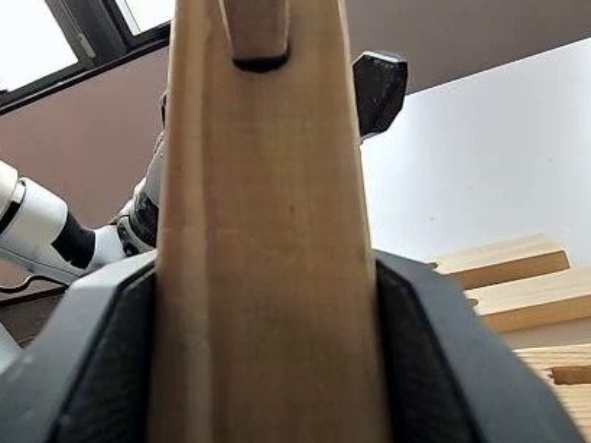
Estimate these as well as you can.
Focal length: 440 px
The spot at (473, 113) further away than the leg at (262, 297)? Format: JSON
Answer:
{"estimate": true}
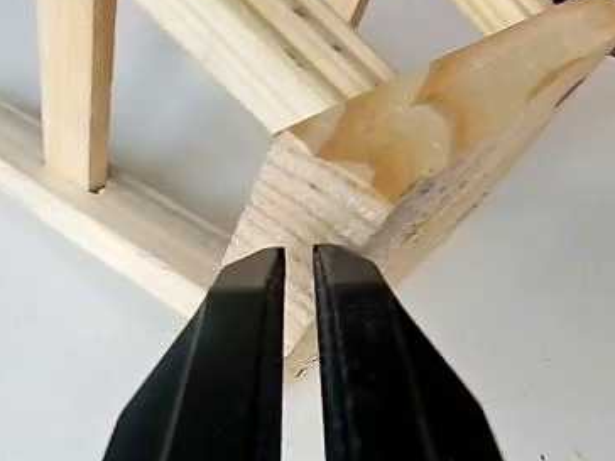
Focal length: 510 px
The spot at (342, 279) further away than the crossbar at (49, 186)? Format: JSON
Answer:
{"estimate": false}
